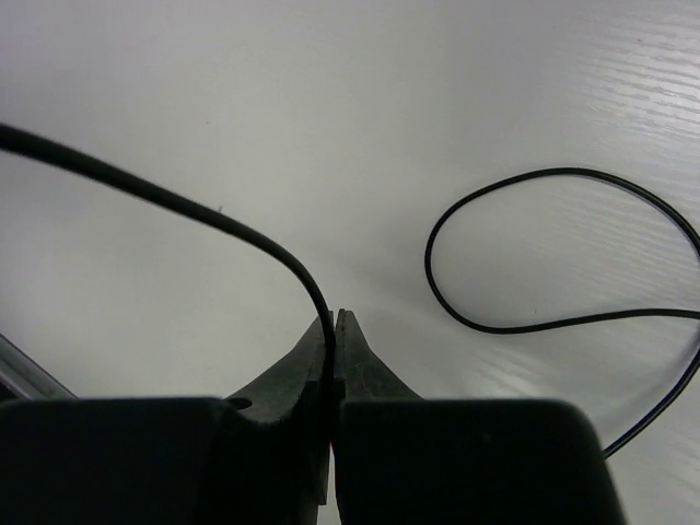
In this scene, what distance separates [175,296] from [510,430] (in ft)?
0.884

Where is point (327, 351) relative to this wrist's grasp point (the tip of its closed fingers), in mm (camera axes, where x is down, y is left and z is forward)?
(2, 1, -43)

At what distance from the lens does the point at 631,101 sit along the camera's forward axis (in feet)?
0.479

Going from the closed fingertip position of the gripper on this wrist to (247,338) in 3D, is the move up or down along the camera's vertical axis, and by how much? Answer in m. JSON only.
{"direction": "down", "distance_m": 0.022}

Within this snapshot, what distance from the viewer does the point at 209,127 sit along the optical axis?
240 millimetres

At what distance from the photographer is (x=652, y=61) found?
5.59 inches

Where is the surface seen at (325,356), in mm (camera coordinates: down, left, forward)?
(21, 6, 103)

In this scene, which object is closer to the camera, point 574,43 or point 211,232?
point 574,43

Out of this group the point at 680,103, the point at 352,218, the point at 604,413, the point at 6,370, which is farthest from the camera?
the point at 6,370

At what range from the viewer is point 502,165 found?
0.554ft

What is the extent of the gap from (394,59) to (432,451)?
0.184 meters

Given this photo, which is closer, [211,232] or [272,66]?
[272,66]

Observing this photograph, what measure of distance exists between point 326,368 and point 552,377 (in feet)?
0.373

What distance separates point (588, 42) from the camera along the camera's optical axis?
5.90 inches

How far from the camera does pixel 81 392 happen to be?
340mm

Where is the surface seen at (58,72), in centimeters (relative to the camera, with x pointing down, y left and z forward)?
(-13.5, 20.6, 30.0)

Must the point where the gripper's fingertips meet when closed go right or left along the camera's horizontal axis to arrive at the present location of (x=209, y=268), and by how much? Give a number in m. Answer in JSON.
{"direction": "left", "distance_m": 0.079}

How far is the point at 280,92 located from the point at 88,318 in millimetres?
233

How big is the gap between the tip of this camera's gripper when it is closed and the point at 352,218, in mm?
69

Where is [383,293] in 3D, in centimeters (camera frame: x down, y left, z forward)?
(1.3, -1.4, 20.1)

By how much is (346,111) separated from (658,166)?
12.5cm

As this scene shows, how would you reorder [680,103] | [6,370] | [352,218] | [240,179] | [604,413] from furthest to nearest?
1. [6,370]
2. [240,179]
3. [352,218]
4. [604,413]
5. [680,103]

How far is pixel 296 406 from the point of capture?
70mm

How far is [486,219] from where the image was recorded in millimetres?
175

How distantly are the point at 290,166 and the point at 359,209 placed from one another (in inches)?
1.75

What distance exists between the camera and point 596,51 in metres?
0.149

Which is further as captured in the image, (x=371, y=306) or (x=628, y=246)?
(x=371, y=306)
